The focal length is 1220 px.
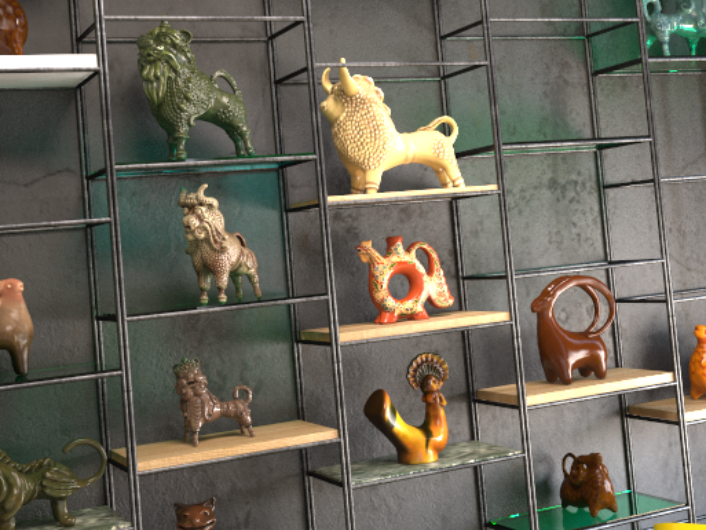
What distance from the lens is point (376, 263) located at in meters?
3.11

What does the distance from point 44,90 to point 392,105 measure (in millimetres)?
920

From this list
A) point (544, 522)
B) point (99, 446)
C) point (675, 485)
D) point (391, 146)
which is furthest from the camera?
point (675, 485)

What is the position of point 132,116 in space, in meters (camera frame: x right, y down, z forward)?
(-0.54, -0.37, 3.02)

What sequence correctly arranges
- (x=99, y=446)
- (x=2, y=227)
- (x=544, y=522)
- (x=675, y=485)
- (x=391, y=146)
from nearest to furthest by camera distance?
(x=2, y=227) → (x=99, y=446) → (x=391, y=146) → (x=544, y=522) → (x=675, y=485)

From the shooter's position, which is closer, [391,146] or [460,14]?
[391,146]

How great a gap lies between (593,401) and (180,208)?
133 centimetres

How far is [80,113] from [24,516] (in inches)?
37.2

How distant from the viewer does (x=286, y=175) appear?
3.18 metres

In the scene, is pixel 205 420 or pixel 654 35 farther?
pixel 654 35

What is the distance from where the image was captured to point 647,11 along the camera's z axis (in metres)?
3.65

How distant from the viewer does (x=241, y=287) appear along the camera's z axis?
3.12 m

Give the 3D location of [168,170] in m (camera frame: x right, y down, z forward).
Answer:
(-0.45, -0.23, 2.98)

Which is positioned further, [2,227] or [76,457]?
[76,457]

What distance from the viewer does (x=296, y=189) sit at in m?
3.19

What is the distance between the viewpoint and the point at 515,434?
3.43 m

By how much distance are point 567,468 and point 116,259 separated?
4.89 feet

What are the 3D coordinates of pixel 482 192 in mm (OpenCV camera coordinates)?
(331, -186, 3094)

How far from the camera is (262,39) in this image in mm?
3144

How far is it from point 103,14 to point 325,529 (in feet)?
4.63

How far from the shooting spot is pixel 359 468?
312 centimetres

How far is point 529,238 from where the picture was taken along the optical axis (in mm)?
3461

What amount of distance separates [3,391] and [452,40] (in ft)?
4.91
